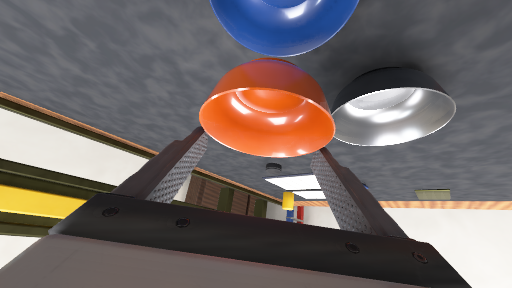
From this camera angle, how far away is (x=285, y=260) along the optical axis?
0.06 m

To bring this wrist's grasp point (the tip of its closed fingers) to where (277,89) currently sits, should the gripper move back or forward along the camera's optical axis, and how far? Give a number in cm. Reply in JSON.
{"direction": "back", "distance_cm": 8.2}

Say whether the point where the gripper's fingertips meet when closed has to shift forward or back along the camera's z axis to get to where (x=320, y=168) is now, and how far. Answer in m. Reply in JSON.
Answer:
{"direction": "back", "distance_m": 0.027}

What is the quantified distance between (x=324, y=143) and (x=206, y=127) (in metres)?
0.11

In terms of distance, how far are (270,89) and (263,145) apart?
0.11 m

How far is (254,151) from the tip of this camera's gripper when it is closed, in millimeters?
21

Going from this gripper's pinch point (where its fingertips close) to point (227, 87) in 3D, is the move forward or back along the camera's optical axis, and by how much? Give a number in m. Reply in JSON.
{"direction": "back", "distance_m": 0.071}

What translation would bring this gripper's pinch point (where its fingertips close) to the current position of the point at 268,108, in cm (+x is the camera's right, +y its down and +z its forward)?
(0.9, -4.1, 1.1)

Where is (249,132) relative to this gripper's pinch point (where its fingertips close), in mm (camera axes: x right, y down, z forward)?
(-12, -16, 21)

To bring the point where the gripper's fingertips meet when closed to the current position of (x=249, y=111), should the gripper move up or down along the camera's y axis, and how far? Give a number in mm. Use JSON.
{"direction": "up", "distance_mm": 39}

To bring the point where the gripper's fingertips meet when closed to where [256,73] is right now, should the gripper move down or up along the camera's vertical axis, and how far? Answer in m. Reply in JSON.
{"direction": "up", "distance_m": 0.050}

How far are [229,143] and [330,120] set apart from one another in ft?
0.35

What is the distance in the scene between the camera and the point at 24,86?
0.56 m

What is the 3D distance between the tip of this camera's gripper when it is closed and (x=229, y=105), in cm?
5.3

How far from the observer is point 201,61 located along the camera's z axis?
0.39 metres

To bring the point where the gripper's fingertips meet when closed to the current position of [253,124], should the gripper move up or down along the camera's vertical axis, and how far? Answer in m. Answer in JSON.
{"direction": "up", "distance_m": 0.025}

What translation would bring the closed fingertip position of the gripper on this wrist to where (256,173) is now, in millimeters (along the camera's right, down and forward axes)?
(-2, 145, 821)

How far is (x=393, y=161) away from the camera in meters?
0.68

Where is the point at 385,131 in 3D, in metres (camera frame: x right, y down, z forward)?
(0.277, -0.027, 0.438)

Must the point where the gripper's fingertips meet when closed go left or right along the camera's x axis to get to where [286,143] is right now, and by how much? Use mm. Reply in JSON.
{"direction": "right", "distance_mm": 29}
